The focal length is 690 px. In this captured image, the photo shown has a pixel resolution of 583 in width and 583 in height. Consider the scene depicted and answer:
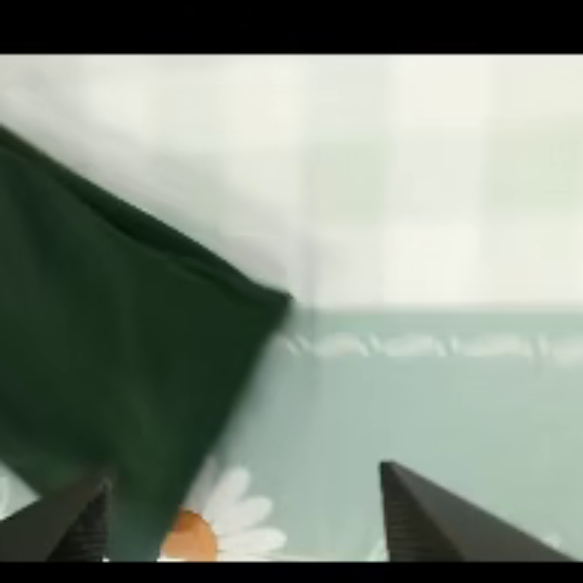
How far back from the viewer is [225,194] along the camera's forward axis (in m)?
0.350

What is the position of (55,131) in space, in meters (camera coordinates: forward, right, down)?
(0.384, -0.131, -0.089)

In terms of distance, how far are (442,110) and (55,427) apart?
0.849ft

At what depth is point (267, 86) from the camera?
33.7 cm

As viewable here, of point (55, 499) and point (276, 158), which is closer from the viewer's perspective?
point (55, 499)

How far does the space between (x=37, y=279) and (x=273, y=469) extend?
0.163 m

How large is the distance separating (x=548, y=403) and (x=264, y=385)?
13.5cm

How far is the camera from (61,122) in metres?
0.382

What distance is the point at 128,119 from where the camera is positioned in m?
0.367

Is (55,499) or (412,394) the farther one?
(412,394)

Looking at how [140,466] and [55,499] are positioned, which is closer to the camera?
[55,499]

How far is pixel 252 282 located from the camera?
0.348 metres

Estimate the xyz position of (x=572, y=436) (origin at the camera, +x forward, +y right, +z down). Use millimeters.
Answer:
(304, 121, 63)

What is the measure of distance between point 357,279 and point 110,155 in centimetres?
15.1

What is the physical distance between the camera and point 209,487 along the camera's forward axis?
38.1 centimetres

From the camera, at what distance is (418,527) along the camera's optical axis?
16.4 centimetres

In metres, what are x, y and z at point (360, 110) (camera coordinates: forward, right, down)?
(0.323, 0.031, -0.081)

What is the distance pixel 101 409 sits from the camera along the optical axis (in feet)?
1.210

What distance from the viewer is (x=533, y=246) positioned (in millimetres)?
301

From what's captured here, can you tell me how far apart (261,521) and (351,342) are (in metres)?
0.116

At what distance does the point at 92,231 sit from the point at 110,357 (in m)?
0.068
